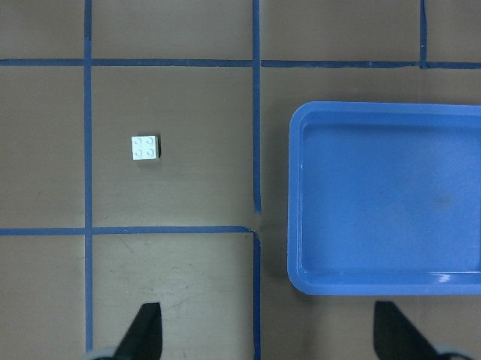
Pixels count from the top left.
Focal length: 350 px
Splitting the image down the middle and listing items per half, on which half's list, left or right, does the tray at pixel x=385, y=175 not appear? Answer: left
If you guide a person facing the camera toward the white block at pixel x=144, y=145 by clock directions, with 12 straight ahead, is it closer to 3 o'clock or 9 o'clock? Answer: 3 o'clock
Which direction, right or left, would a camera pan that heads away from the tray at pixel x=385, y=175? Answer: left
